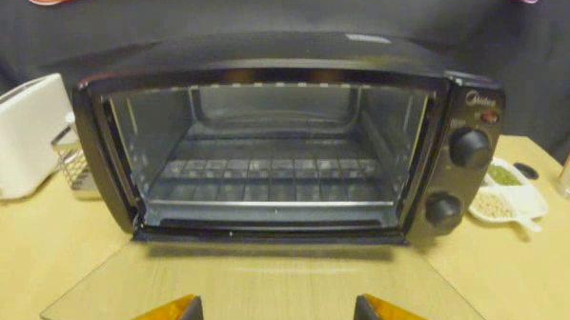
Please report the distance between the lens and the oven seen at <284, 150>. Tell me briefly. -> 40.0 cm or so.
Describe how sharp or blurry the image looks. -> The image looks somewhat soft and slightly blurry.
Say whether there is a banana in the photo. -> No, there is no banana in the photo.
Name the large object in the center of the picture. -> A black toaster oven
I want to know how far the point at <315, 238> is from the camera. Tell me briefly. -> Roughly 27.4 cm from the viewpoint.
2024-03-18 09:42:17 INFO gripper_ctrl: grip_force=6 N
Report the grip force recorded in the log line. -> The recorded grip force is 6 N.
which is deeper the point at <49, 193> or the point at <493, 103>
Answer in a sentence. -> It would be the point at <49, 193>.
